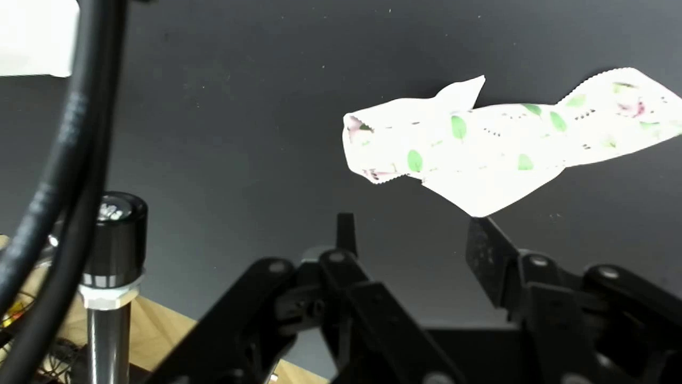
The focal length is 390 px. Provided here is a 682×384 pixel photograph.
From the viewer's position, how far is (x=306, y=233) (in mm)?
427

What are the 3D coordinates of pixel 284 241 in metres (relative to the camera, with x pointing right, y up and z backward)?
(-0.066, -0.053, -0.437)

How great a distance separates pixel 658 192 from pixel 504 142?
0.147m

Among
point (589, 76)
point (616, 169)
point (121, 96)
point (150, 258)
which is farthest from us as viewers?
point (150, 258)

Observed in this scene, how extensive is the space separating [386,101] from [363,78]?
2.8 cm

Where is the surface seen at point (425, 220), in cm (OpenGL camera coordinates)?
(8.3, -2.7, -39.3)

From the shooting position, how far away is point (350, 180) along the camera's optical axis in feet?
1.275

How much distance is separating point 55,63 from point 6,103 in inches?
4.42

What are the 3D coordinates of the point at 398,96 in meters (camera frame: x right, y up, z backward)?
(0.049, 0.086, -0.344)

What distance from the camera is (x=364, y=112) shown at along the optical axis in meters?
0.350

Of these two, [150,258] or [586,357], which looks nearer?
[586,357]

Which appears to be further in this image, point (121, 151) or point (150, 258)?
point (150, 258)

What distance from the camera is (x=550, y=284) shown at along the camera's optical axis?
0.364 feet

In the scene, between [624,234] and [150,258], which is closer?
[624,234]

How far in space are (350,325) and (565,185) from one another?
0.326 meters

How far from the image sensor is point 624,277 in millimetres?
114

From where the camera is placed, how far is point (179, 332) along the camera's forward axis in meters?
1.684

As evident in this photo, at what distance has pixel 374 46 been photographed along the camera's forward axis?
33.0 cm

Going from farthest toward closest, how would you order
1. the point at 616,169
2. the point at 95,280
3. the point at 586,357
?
the point at 616,169, the point at 95,280, the point at 586,357

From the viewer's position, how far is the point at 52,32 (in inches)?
14.04

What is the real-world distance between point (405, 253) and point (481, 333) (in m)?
0.323

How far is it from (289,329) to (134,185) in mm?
396

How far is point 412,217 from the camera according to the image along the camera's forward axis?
39.5 centimetres
